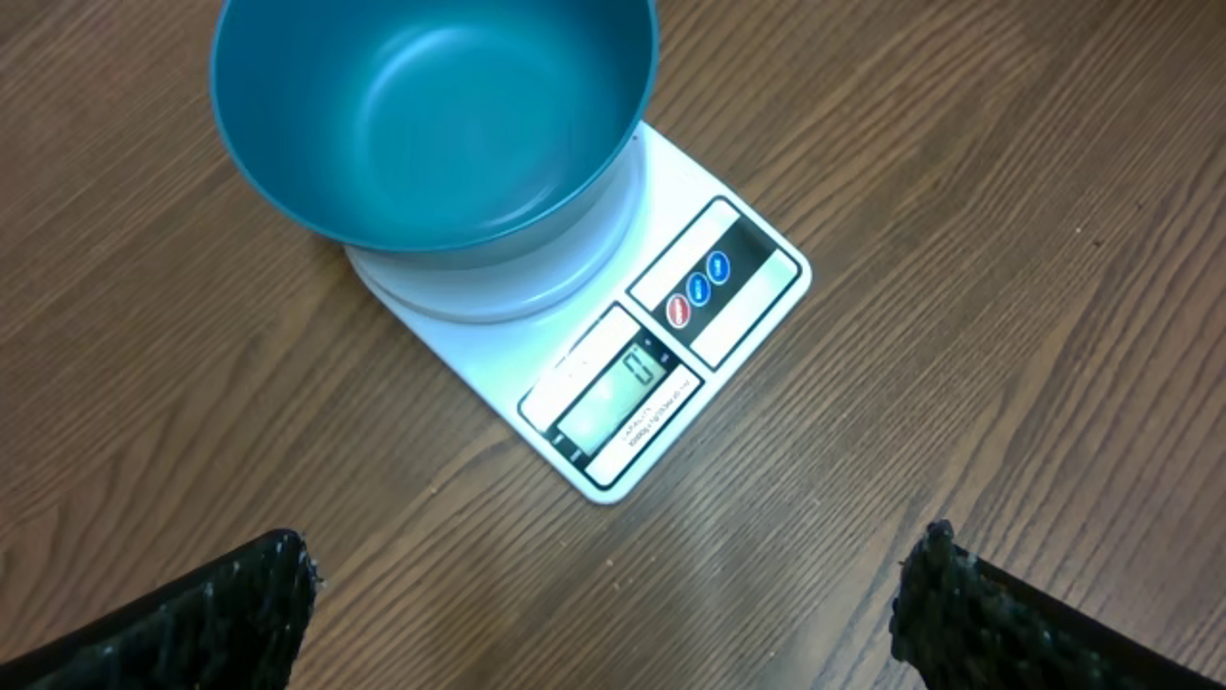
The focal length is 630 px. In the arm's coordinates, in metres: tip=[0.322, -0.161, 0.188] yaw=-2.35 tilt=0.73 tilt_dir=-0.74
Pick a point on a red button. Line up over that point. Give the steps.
Red button: pixel (679, 305)
Where the gripper would land: (626, 536)
Gap right in the picture ≈ 0.023 m
Gap up in the picture ≈ 0.103 m
Picture right, in the arm's axes = (cos(yaw), sin(yaw)) = (cos(-2.35), sin(-2.35)) = (-0.703, -0.711)
Picture up, in the arm's axes = (-sin(yaw), cos(yaw)) = (0.711, -0.703)
Move = gap right × picture right + gap up × picture up = 0.023 × (-0.703, -0.711) + 0.103 × (0.711, -0.703) = (0.057, -0.089) m
Goal = tip + move = (0.322, -0.161) + (0.057, -0.089) = (0.379, -0.250) m
Length of the move = √(0.057² + (-0.089)²) = 0.106 m
Lined up already (within 0.02 m)? 0.106 ≥ 0.02, so no
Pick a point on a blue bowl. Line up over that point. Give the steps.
Blue bowl: pixel (428, 115)
Where the gripper would land: (626, 536)
Gap right in the picture ≈ -0.093 m
Gap up in the picture ≈ 0.187 m
Picture right, in the arm's axes = (cos(yaw), sin(yaw)) = (cos(-2.35), sin(-2.35)) = (-0.703, -0.711)
Picture up, in the arm's axes = (-sin(yaw), cos(yaw)) = (0.711, -0.703)
Move = gap right × picture right + gap up × picture up = -0.093 × (-0.703, -0.711) + 0.187 × (0.711, -0.703) = (0.198, -0.065) m
Goal = tip + move = (0.322, -0.161) + (0.198, -0.065) = (0.520, -0.226) m
Length of the move = √(0.198² + (-0.065)²) = 0.208 m
Lined up already (within 0.02 m)? 0.208 ≥ 0.02, so no
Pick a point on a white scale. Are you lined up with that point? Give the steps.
White scale: pixel (598, 334)
Where the gripper would land: (626, 536)
Gap right in the picture ≈ -0.014 m
Gap up in the picture ≈ 0.088 m
Picture right, in the arm's axes = (cos(yaw), sin(yaw)) = (cos(-2.35), sin(-2.35)) = (-0.703, -0.711)
Picture up, in the arm's axes = (-sin(yaw), cos(yaw)) = (0.711, -0.703)
Move = gap right × picture right + gap up × picture up = -0.014 × (-0.703, -0.711) + 0.088 × (0.711, -0.703) = (0.072, -0.052) m
Goal = tip + move = (0.322, -0.161) + (0.072, -0.052) = (0.394, -0.213) m
Length of the move = √(0.072² + (-0.052)²) = 0.089 m
Lined up (within 0.02 m)? 0.089 ≥ 0.02, so no
